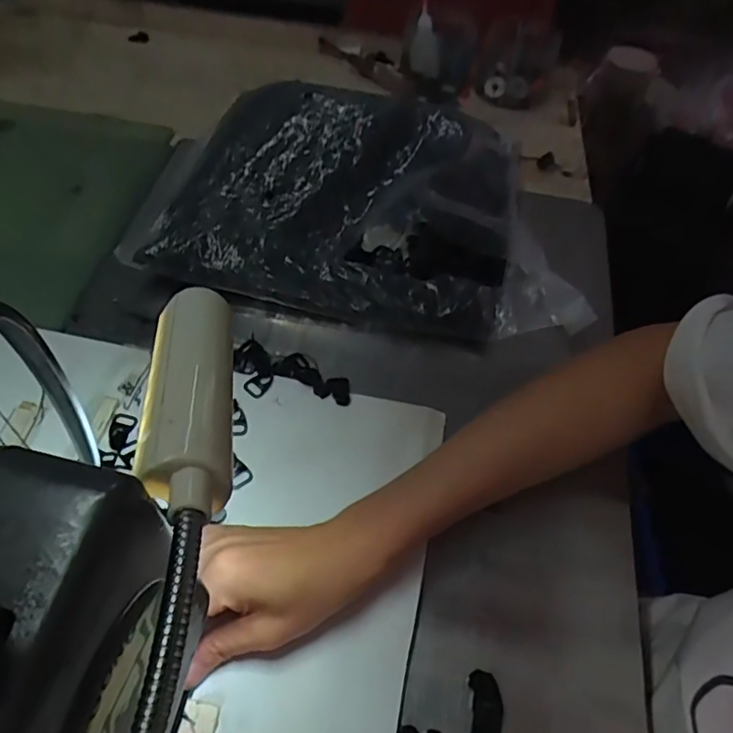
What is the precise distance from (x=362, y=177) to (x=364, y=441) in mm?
233

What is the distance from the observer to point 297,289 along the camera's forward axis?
0.43 m

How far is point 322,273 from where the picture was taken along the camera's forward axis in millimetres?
431

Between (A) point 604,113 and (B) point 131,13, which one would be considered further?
(A) point 604,113

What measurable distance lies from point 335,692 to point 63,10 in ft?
2.71

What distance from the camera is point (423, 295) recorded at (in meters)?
0.42

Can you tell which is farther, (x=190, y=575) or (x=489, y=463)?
(x=489, y=463)

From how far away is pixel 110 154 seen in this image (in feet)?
1.70

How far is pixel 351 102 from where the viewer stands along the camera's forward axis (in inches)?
20.34

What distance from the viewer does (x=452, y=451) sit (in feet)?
1.11

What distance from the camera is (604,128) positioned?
1048mm

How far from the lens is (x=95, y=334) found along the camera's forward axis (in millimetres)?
418

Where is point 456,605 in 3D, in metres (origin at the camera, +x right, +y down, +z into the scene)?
(0.052, 0.138, 0.328)

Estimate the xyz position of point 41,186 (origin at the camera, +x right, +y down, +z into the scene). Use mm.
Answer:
(-287, -159, 503)

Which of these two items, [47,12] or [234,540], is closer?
[234,540]

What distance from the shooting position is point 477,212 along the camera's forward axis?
0.46 metres

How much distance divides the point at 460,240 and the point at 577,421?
0.17 metres

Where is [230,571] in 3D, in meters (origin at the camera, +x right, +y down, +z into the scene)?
(-0.066, 0.099, 0.272)

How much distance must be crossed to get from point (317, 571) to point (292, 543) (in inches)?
0.76

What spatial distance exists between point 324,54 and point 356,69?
2.01 inches

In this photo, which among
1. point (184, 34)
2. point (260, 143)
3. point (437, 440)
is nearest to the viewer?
point (437, 440)

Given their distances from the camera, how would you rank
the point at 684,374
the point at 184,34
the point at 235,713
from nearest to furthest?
the point at 235,713 → the point at 684,374 → the point at 184,34

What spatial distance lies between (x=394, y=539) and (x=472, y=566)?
6.8cm
